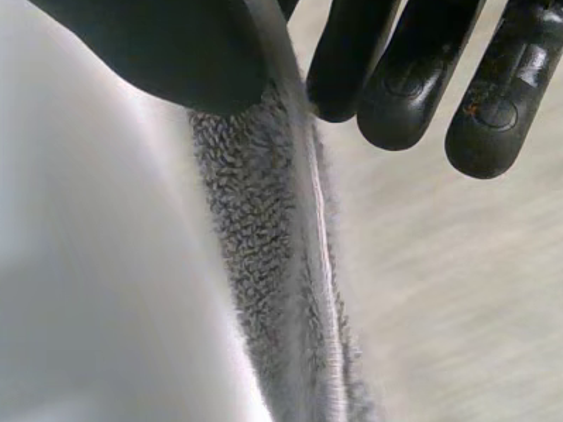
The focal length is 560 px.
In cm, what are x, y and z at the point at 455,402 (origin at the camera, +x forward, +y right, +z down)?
(58.6, 18.1, 19.9)

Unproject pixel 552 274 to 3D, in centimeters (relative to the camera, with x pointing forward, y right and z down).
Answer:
(56.5, 28.0, 6.6)

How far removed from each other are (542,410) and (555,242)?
0.557 ft

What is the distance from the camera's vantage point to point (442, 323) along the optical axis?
0.592m

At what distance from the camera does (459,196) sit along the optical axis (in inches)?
23.27

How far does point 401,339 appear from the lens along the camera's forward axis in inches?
23.70

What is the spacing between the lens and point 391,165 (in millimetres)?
611

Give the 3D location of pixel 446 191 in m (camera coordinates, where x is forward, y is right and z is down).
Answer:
(0.595, 0.179, -0.022)

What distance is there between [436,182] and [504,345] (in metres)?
0.182

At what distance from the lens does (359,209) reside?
0.619 metres

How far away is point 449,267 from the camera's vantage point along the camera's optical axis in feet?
1.940

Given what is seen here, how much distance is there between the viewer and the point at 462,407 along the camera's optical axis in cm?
58.4

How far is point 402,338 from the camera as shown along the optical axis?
1.973 ft

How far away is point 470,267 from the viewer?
0.586 m
